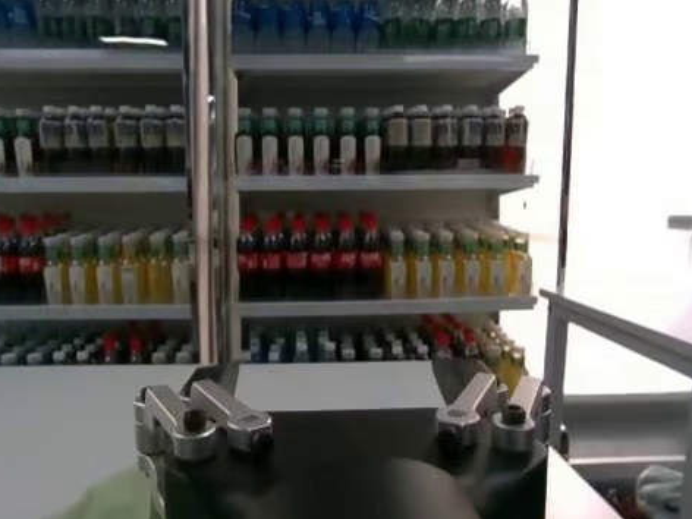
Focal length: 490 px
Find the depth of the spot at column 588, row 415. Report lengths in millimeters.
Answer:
It's about 2092 mm away.
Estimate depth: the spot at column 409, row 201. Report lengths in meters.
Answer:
That's 1.722 m.
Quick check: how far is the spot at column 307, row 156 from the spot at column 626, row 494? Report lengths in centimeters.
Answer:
Close to 121.3 cm.
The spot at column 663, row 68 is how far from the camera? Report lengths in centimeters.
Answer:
The camera is 194.6 cm from the spot at column 663, row 68.
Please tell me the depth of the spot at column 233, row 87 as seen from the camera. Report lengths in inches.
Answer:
About 53.5 in.
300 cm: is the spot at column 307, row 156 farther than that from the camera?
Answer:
No
